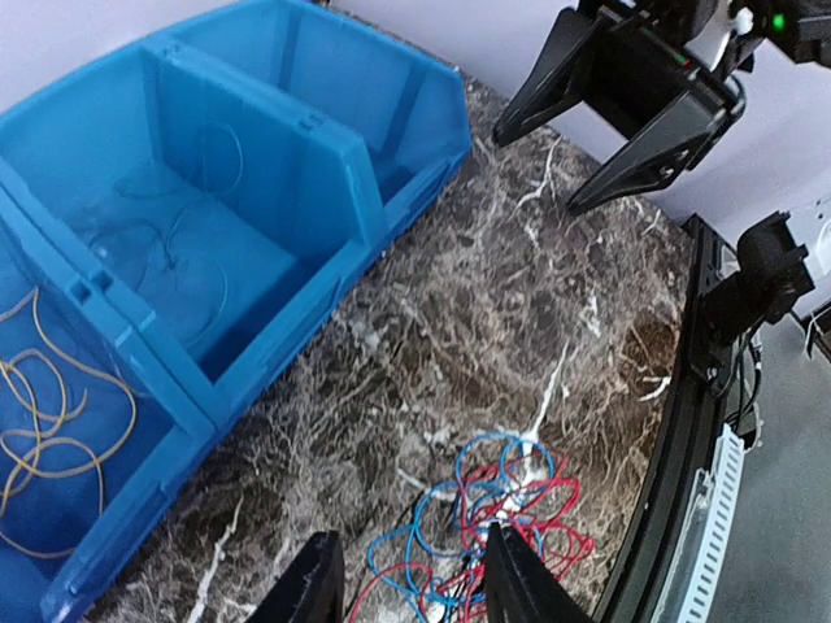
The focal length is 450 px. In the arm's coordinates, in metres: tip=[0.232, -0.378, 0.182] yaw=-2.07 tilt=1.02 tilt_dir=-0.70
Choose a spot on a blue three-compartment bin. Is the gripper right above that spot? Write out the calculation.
Blue three-compartment bin: at (203, 187)
Where the gripper would land: (326, 559)
Gap right in the image ≈ -0.123 m
Gap up in the image ≈ 0.257 m
Image right, in the arm's axes = (cos(yaw), sin(yaw)) = (cos(-2.07), sin(-2.07)) = (-0.479, -0.878)
Image up, in the arm's axes = (-sin(yaw), cos(yaw)) = (0.878, -0.479)
Move = gap right × image right + gap up × image up = -0.123 × (-0.479, -0.878) + 0.257 × (0.878, -0.479) = (0.285, -0.015) m
New position = tip + move = (0.232, -0.378) + (0.285, -0.015) = (0.517, -0.393) m
Distance to move = √(0.285² + (-0.015)²) = 0.285 m
Lined up (within 0.02 m)? 0.285 ≥ 0.02, so no
